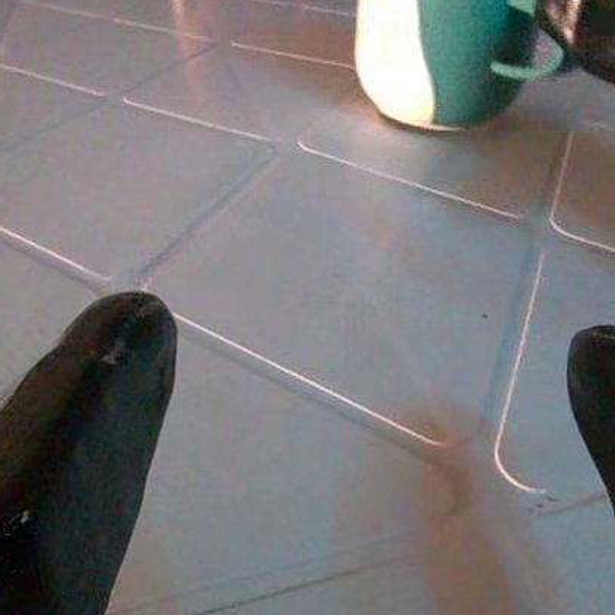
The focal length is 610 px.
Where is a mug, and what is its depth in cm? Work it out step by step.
Location: (444, 12)
Opposite edges: (357, 33), (536, 33)
Size in the image = 536 - 357 = 179 px
True size ≈ 7.1 cm
Depth = focal length * true size / size in the image = 610 * 7.1 / 179 = 24.2 cm
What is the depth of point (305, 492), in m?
0.12
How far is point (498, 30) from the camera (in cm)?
22.2
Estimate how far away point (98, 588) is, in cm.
7.2
